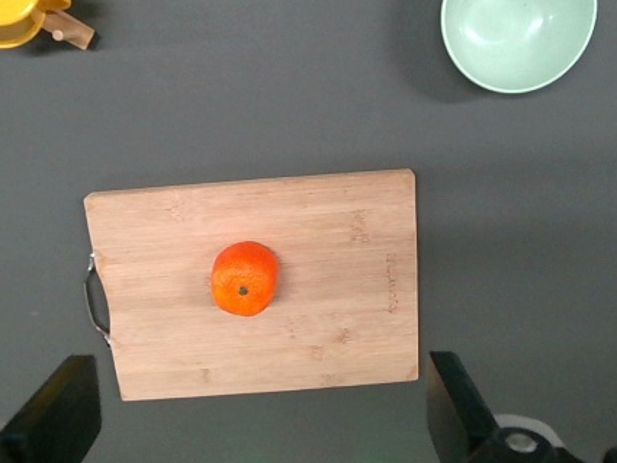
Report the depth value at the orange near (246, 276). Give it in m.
approximately 0.525 metres

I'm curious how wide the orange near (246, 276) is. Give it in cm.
approximately 6.3 centimetres

